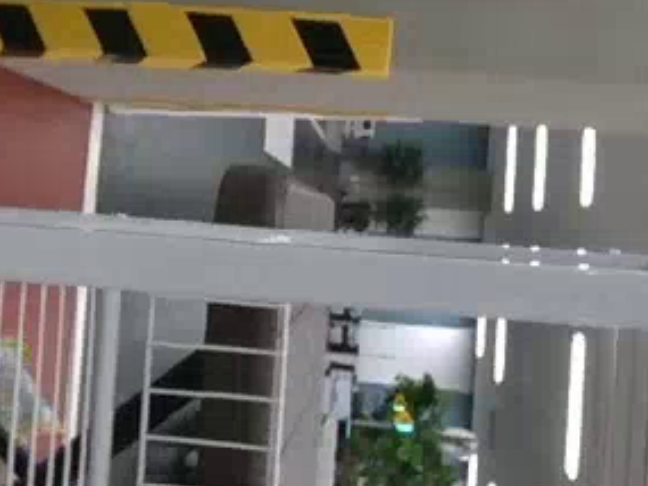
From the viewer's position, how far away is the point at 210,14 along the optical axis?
1.570m

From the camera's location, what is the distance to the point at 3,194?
5.791ft

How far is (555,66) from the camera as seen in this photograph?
156.0cm

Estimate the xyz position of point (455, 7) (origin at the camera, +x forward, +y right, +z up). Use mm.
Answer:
(1548, 231, 413)

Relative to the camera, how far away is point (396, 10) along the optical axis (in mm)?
1561

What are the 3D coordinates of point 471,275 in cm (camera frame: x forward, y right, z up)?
(30.0, 4.8, -1.0)

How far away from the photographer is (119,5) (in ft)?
5.160

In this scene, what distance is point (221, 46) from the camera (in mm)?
1576

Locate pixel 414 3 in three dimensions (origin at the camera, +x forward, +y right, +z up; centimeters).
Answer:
(155.5, 16.0, 42.4)

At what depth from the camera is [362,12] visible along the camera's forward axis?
61.63 inches

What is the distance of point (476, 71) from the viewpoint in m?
1.575

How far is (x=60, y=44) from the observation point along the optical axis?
157.4 cm
